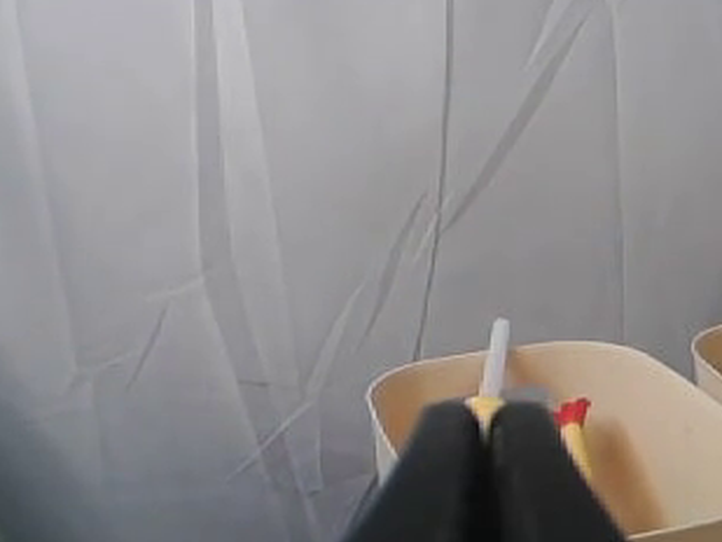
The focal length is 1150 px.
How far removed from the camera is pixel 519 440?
4.17 inches

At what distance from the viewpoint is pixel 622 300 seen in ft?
2.84

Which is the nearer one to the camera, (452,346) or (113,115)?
(113,115)

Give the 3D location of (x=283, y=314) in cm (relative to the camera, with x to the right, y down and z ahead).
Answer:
(-5.5, 3.1, 84.3)

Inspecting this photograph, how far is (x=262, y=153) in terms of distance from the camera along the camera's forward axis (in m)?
0.80

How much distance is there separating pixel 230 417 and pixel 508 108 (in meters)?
0.30

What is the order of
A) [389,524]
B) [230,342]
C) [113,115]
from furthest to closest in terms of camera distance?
1. [230,342]
2. [113,115]
3. [389,524]

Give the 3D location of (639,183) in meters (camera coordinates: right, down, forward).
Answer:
(0.206, -0.064, 0.838)

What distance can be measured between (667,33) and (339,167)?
255 mm

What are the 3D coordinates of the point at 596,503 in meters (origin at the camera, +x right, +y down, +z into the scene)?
(0.019, 0.019, 0.095)

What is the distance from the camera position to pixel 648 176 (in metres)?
0.84

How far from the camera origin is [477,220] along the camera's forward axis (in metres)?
0.83

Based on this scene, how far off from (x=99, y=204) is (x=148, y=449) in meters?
0.19

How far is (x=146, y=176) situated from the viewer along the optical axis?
80.5 cm

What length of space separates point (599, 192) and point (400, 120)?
0.523ft

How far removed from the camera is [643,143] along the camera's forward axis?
82.9cm

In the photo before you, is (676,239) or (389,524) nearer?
(389,524)

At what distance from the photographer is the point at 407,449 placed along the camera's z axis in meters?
0.10

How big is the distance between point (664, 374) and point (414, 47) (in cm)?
28.5

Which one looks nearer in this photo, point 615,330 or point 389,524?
point 389,524

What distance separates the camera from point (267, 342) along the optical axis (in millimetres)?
849

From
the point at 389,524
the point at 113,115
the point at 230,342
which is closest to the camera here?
the point at 389,524

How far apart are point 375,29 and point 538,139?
0.469ft
